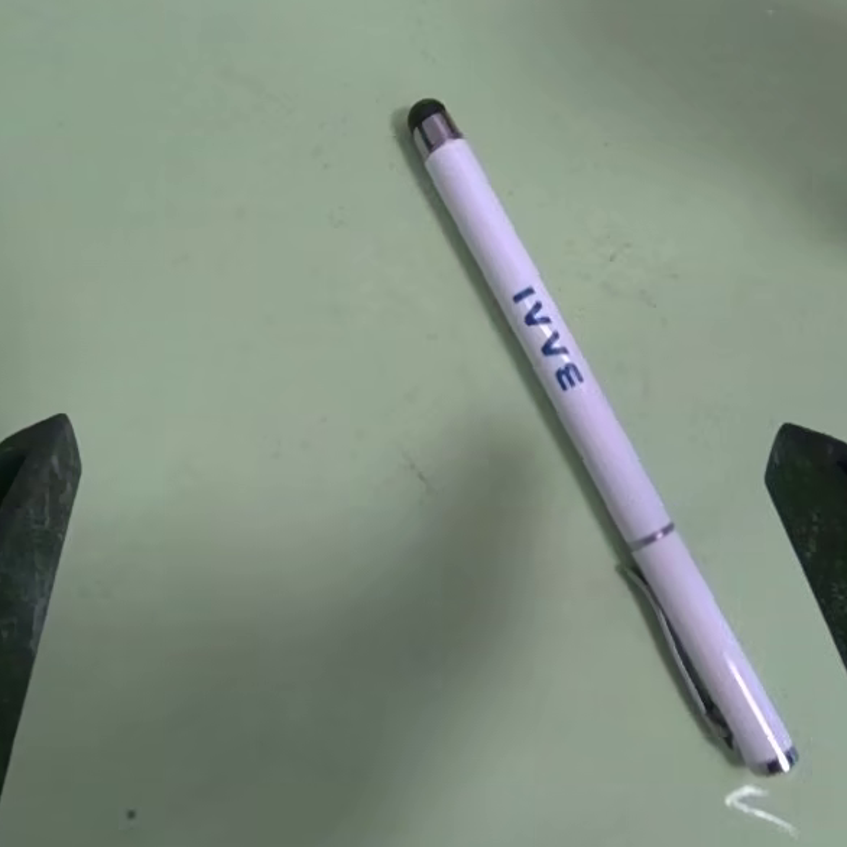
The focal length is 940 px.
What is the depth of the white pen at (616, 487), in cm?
16.9
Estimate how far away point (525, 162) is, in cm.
18.0
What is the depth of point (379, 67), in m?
0.181
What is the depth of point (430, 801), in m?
0.165
